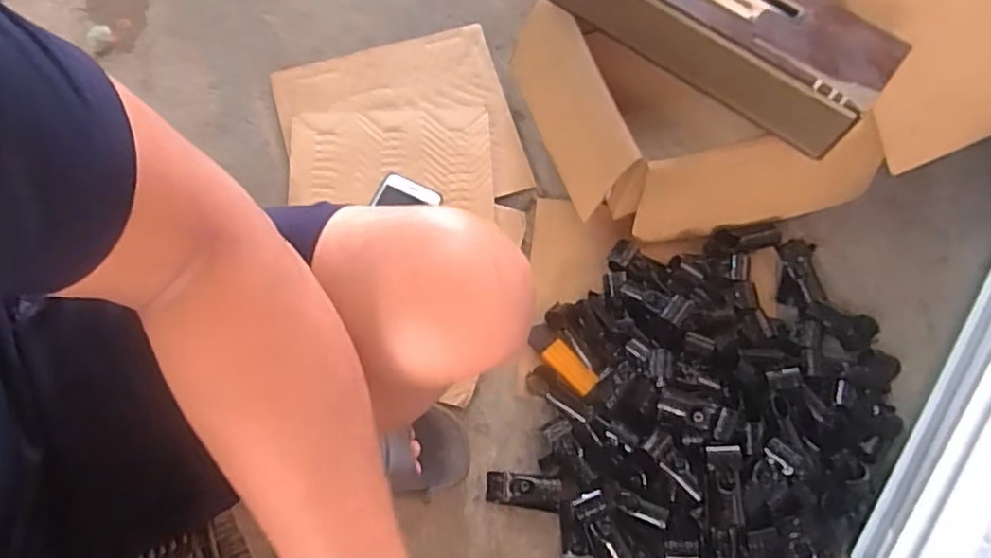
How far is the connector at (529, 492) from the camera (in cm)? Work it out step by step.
Edges: (485, 486), (563, 496)
Real size ≈ 8.5 cm
Size in pixels = sqrt((563 - 485)^2 + (496 - 486)^2) = 79 px
Focal length ≈ 640 px
Depth = focal length * real size / size in pixels = 640 * 8.5 / 79 = 68.9 cm
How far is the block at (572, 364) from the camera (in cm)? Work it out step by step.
Edges: (546, 346), (592, 390)
Real size ≈ 7.3 cm
Size in pixels = sqrt((592 - 546)^2 + (390 - 346)^2) = 64 px
Depth = focal length * real size / size in pixels = 640 * 7.3 / 64 = 73.0 cm
